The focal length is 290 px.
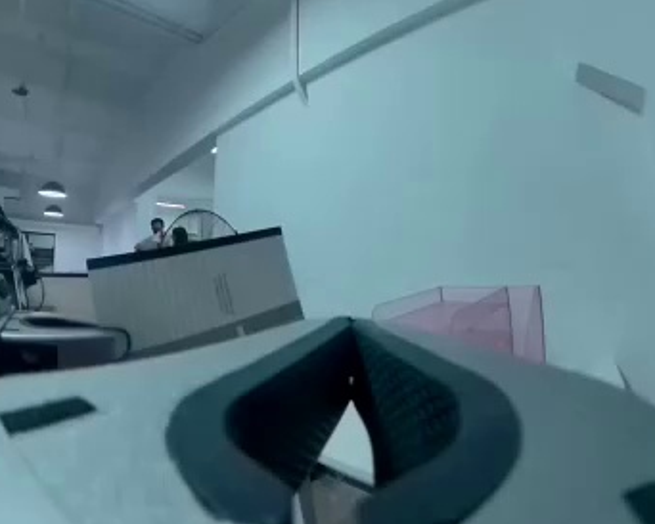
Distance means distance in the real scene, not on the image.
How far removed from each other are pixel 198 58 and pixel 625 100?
10.790 feet

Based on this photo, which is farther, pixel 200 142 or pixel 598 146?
pixel 200 142

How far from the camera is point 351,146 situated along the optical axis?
3.943ft

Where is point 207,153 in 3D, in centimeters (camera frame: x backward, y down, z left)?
(-244.4, -93.7, 112.0)

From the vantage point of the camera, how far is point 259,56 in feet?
5.301

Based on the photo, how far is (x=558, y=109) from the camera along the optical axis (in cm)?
63.7

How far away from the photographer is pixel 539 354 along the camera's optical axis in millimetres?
661

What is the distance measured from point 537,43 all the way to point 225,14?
2648 millimetres

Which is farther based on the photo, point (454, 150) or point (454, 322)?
point (454, 150)

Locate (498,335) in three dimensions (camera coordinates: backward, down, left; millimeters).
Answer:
(-652, 200, -409)

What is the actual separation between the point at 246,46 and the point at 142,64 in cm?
213.8

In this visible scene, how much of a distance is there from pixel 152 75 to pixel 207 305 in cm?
423.7

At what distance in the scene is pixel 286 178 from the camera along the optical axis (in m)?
1.514

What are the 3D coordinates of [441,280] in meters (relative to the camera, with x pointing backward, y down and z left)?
(-0.985, 0.076, -0.395)

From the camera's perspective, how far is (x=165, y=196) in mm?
4103

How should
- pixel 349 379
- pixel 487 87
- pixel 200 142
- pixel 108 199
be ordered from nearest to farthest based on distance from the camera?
pixel 349 379 < pixel 487 87 < pixel 200 142 < pixel 108 199

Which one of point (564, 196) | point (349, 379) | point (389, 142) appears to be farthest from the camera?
point (389, 142)

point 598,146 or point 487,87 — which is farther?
point 487,87

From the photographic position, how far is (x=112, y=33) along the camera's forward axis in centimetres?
216.7

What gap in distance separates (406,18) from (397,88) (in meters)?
0.322

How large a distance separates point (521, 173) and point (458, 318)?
21.84 inches

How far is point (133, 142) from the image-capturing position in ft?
12.656

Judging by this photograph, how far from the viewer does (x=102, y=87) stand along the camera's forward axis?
3.065m
